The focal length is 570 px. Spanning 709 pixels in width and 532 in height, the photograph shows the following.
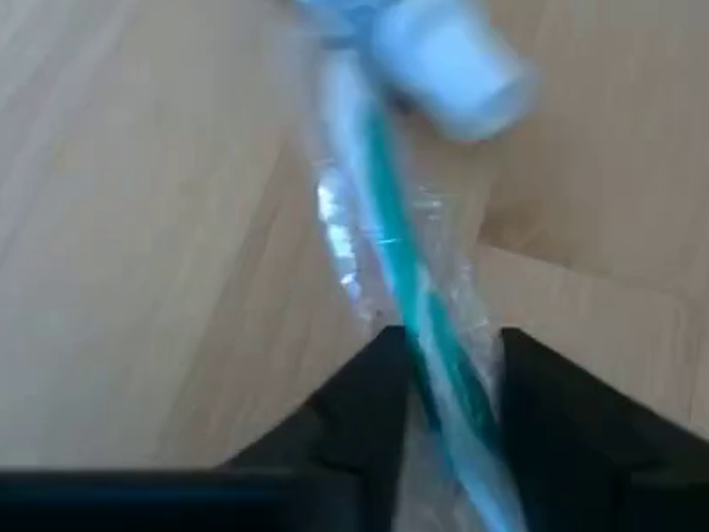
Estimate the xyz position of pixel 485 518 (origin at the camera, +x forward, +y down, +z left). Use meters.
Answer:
(0.096, 0.043, -0.022)

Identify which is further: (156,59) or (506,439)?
(156,59)

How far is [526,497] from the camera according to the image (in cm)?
8.7

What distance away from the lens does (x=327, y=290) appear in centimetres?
11.0

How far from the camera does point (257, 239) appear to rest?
11.5 centimetres

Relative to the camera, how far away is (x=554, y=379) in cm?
8.0

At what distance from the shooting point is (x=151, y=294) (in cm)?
11.4

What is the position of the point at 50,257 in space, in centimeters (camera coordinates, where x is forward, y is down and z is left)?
(11.9, -0.2, 6.0)

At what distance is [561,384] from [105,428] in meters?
0.080

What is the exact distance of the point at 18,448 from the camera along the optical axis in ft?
0.353

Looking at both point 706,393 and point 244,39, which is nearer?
point 706,393

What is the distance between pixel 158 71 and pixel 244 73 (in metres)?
0.020

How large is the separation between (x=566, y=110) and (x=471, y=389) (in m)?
0.064

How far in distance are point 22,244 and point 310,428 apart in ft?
0.275

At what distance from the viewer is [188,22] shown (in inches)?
5.26

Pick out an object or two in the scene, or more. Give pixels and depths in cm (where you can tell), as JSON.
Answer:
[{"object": "clear-wrapped pack", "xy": [402, 264]}, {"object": "small white tube", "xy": [448, 64], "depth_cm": 11.6}]

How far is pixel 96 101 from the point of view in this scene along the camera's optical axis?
12.9 cm
